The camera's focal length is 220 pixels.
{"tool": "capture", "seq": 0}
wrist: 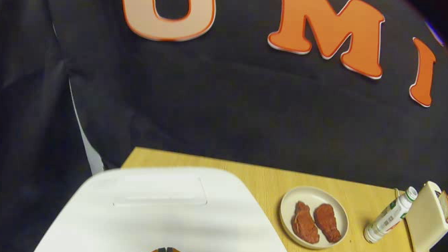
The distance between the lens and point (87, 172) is 851 mm.
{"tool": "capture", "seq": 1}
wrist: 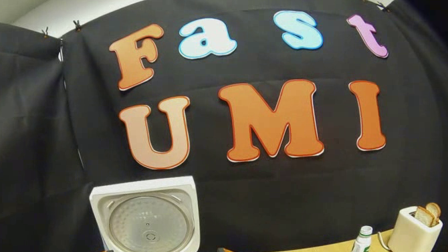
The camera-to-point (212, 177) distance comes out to 774 mm.
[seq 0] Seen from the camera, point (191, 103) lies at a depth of 669 mm.
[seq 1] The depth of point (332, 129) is 723 mm.
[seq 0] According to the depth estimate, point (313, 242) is 392 mm from the camera.
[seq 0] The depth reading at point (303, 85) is 574 mm.
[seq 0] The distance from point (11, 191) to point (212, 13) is 857 mm.
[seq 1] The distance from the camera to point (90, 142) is 891 mm.
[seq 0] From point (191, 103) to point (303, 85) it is 346 mm.
